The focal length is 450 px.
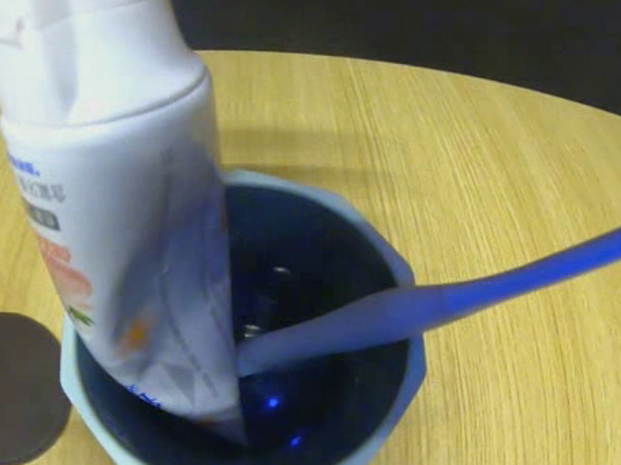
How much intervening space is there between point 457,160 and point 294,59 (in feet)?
0.567

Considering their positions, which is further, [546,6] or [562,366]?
[546,6]

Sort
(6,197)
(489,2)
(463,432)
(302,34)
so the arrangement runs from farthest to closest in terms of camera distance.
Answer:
(302,34) → (489,2) → (6,197) → (463,432)

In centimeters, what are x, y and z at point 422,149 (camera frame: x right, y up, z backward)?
(8.6, 7.2, -31.9)

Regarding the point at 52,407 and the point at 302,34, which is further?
the point at 302,34

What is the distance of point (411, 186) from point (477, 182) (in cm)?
5.6

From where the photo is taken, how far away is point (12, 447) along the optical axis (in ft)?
0.504

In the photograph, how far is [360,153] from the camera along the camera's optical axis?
1.010 feet

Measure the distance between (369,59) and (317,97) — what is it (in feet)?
0.280

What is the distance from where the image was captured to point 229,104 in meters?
0.323

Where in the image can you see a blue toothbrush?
(527,278)

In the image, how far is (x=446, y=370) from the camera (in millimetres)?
225

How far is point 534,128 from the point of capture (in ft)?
1.177

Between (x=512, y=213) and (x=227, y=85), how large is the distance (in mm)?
248

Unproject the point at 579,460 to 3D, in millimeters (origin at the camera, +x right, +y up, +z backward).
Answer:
(181, -153, -202)

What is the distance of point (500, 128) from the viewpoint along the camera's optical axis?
0.349 meters

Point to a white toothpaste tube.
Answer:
(105, 180)

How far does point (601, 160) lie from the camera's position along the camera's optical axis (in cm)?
35.6

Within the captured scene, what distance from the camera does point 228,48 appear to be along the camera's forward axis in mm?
358
